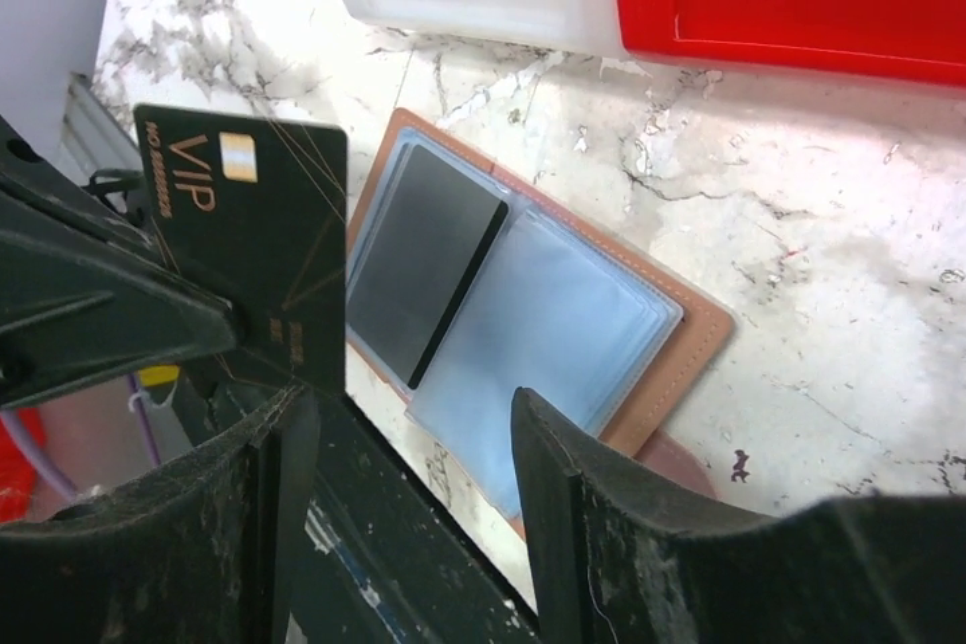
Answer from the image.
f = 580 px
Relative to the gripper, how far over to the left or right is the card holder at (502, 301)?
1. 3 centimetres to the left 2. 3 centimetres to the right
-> 2
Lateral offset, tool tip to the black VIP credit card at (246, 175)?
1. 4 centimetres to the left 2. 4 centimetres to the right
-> 1
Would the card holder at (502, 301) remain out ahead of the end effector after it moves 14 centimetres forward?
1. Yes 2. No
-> 2
